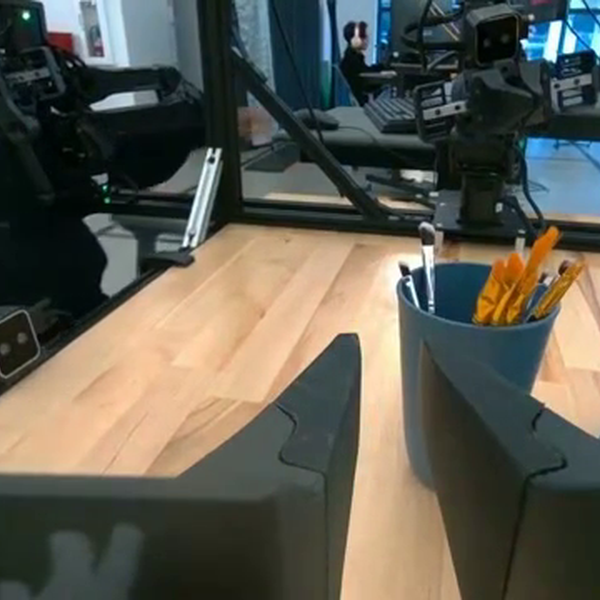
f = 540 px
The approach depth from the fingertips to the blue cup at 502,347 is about 130 mm.
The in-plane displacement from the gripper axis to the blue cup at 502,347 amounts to 61 mm right and 51 mm down.
